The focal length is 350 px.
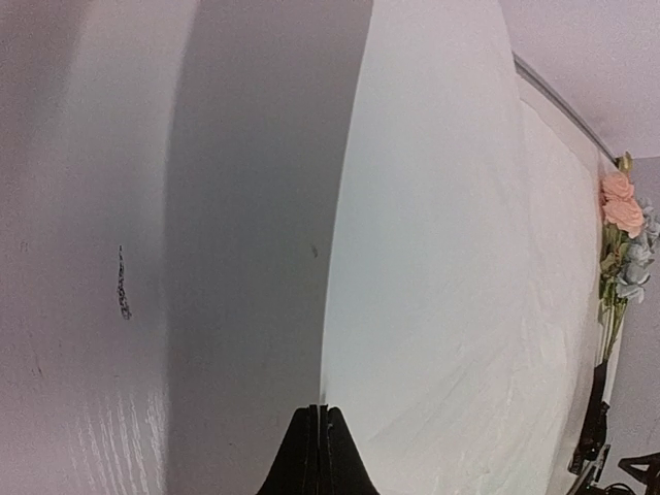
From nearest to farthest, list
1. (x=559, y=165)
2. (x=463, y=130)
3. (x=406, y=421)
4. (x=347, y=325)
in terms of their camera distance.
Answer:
(x=347, y=325) → (x=406, y=421) → (x=463, y=130) → (x=559, y=165)

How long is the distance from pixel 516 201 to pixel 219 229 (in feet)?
0.77

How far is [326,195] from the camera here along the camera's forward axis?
16.1 cm

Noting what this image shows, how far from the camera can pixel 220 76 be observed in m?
0.13

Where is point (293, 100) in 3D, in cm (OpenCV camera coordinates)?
(-1.3, -6.4, 15.2)

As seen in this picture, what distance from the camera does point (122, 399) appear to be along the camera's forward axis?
11.1 centimetres

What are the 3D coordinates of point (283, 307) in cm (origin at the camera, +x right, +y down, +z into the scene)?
(-1.6, 2.9, 14.9)

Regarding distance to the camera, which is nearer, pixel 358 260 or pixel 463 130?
pixel 358 260

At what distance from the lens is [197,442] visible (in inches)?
4.98

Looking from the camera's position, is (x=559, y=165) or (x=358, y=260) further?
(x=559, y=165)

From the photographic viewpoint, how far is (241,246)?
0.458ft

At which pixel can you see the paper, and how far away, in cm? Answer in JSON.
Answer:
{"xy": [443, 258], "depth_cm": 20.2}

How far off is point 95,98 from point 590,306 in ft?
1.93

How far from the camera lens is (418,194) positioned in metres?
0.19

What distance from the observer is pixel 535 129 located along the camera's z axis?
0.29 metres

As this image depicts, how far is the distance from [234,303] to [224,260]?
1.8 cm

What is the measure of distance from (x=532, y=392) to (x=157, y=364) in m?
0.34

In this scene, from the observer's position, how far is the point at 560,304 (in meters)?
0.32
